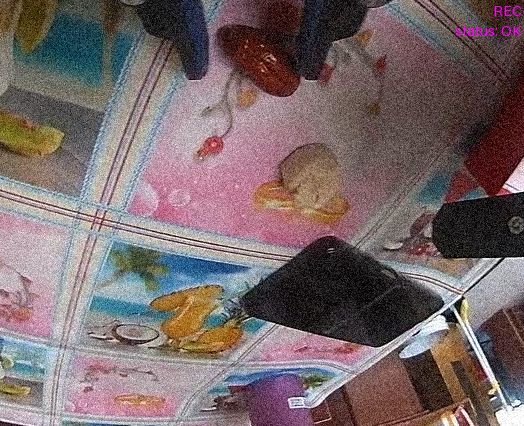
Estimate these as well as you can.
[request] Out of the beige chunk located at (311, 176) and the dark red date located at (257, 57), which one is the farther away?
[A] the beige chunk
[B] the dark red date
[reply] A
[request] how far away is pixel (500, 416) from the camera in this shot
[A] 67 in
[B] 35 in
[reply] A
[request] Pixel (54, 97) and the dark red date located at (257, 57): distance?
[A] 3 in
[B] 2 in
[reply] A
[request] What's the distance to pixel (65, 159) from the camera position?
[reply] 5 in
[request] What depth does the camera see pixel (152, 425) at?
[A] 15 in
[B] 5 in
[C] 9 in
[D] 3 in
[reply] A
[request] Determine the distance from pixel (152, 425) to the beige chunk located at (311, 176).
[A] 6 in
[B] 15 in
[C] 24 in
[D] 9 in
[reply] B
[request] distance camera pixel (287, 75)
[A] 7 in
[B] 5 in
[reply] B
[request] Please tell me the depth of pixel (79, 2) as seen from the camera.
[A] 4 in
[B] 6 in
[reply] A
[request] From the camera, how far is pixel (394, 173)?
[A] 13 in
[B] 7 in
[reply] B
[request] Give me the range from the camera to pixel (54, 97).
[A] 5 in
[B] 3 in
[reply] A
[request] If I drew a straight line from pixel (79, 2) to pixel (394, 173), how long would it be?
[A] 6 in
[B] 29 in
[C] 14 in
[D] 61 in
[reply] A
